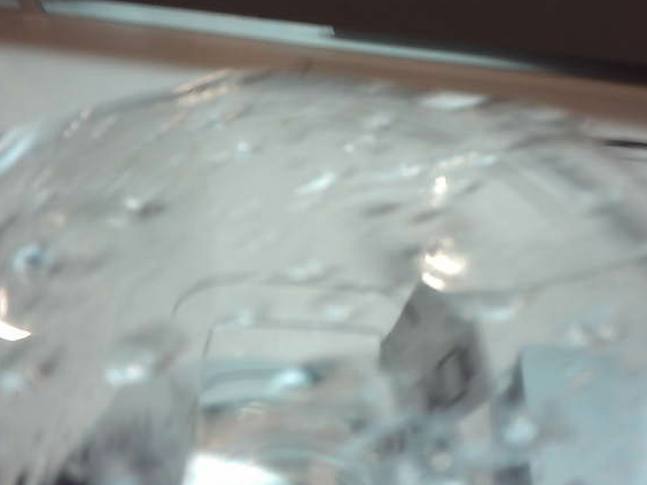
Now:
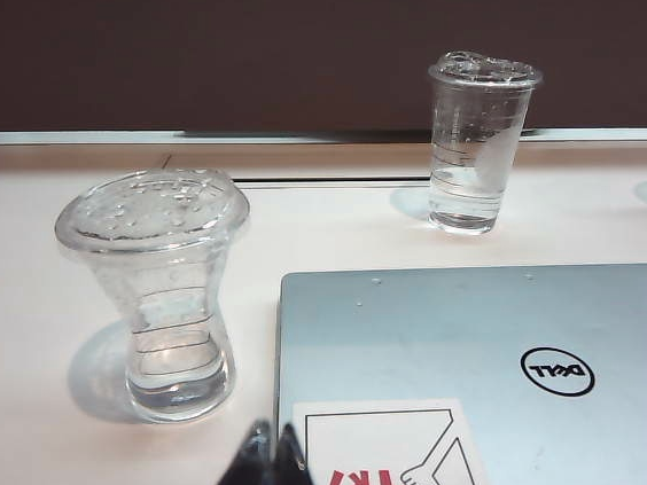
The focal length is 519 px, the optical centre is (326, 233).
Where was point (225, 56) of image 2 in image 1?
out of view
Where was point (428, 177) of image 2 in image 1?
out of view
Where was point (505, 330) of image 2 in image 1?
out of view
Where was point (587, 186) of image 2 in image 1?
out of view
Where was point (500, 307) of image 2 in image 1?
out of view
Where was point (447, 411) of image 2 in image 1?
out of view
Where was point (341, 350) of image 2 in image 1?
out of view
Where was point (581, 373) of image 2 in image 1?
out of view
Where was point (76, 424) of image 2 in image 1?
out of view
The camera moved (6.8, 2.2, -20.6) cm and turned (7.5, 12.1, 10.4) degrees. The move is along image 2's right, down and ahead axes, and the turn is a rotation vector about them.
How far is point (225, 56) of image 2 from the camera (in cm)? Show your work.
In image 1: out of view, so can't triangulate
Depth by eye ≈ 65.5 cm
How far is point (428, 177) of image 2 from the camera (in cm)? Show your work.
In image 1: out of view, so can't triangulate
Depth by eye ≈ 62.1 cm
